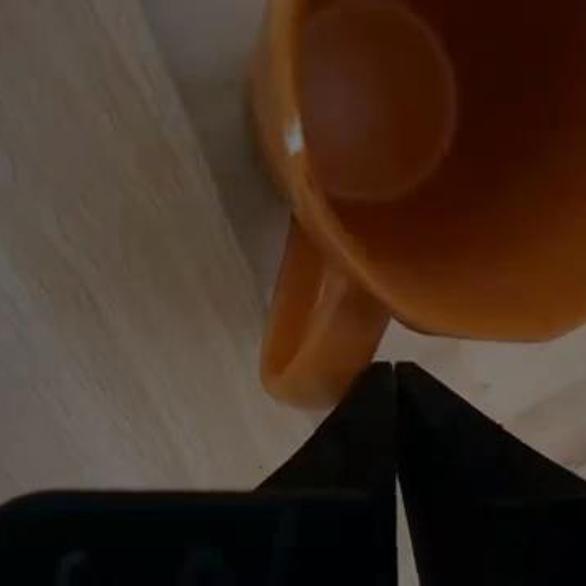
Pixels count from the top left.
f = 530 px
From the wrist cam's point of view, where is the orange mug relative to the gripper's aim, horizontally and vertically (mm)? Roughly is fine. The move is 34 millimetres right and 48 millimetres up.
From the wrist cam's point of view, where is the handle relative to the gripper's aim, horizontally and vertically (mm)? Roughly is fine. The move is 13 millimetres left and 18 millimetres up.
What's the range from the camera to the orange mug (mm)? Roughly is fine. About 145 millimetres.
